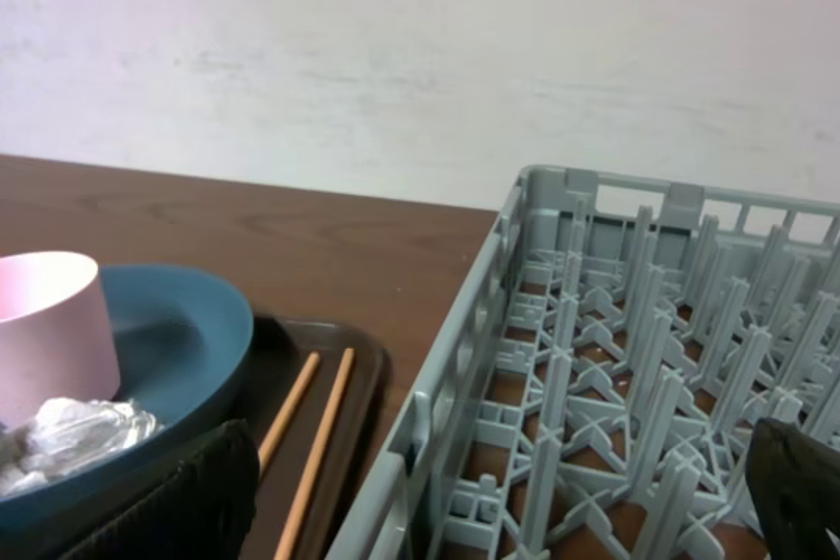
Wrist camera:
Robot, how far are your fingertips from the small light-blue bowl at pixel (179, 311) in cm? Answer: 35.4 centimeters.
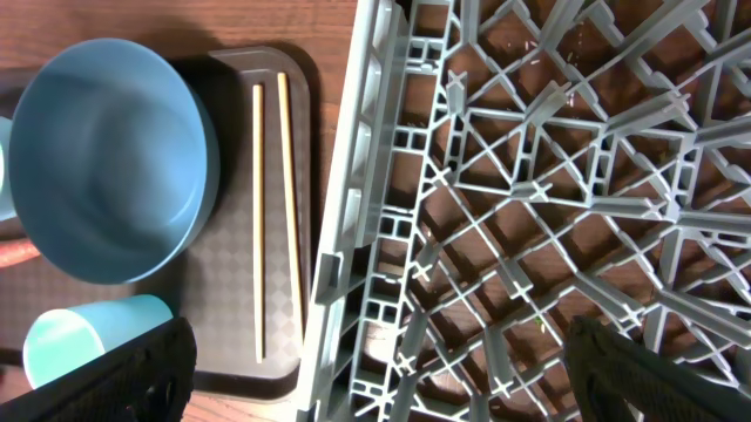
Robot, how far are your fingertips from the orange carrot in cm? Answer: 44.4 centimeters.
